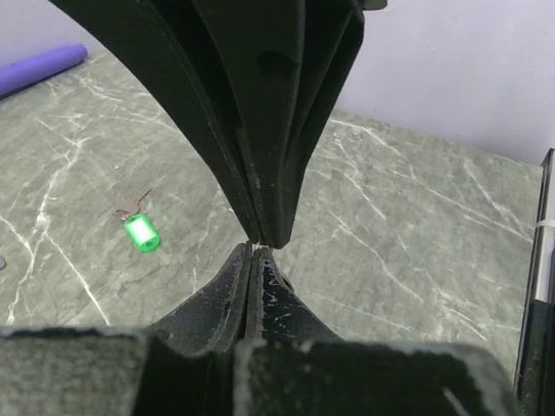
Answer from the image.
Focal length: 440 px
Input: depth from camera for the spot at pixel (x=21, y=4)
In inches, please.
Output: Maybe 24.2 inches.
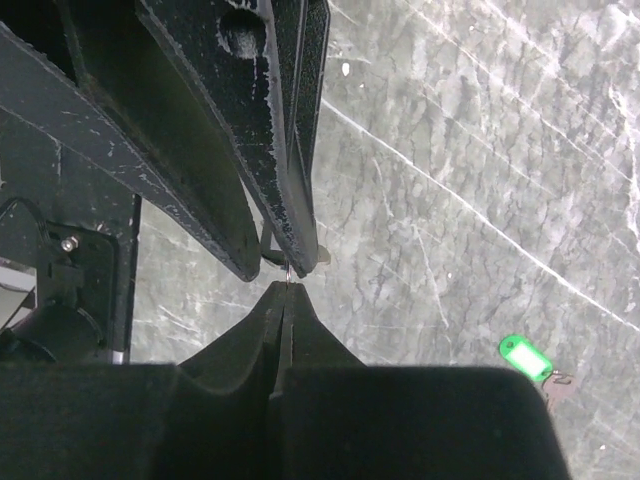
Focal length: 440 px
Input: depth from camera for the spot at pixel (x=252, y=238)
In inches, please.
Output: Maybe 5.4 inches.
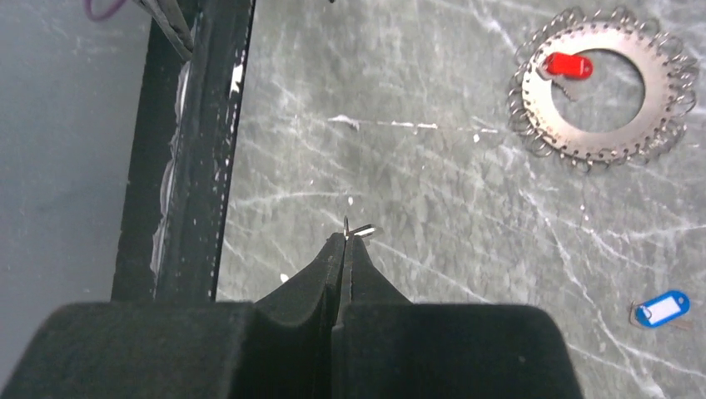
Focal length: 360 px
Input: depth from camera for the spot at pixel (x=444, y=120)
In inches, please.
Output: Maybe 14.6 inches.
